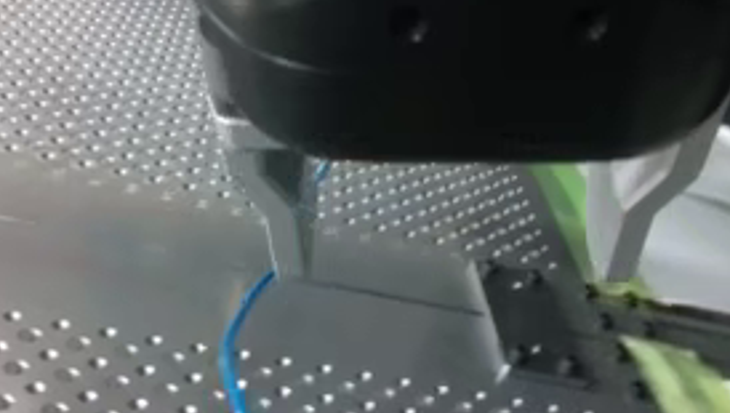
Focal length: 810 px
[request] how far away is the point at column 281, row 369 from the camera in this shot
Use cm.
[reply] 38.0 centimetres
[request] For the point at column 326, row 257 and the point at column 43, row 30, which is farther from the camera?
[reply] the point at column 43, row 30
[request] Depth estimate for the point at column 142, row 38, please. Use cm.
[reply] 65.6 centimetres
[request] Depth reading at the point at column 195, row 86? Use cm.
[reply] 61.1 centimetres
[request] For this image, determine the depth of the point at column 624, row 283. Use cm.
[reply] 54.2 centimetres
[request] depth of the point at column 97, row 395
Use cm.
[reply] 33.6 centimetres
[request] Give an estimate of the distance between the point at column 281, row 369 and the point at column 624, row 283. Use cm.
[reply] 27.0 centimetres
